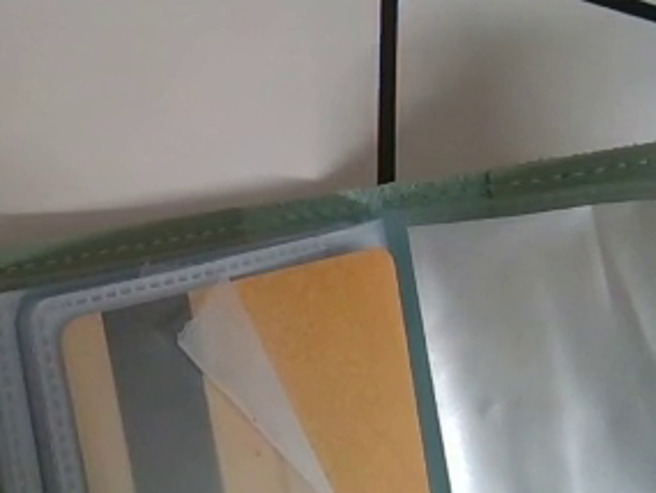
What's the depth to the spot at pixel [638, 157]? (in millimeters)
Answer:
About 134 mm.
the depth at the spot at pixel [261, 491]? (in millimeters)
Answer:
About 128 mm.
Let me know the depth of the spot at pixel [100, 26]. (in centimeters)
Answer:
About 13.4 cm.
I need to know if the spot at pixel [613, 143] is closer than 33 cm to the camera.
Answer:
Yes.
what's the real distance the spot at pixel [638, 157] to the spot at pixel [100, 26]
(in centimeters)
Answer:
About 7.9 cm.
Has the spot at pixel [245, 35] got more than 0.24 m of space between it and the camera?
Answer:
No.
